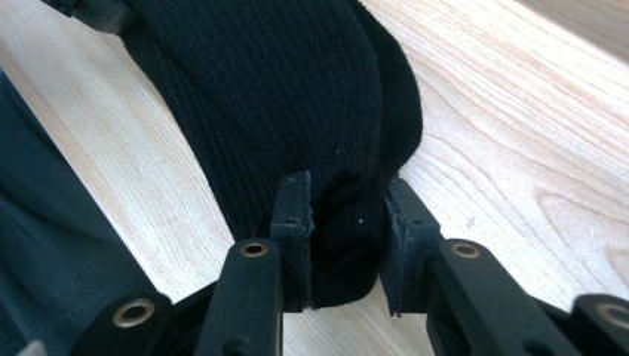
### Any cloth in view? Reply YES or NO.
YES

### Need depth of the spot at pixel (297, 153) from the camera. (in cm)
10.3 cm

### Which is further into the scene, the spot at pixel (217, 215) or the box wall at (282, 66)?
Box wall not visible

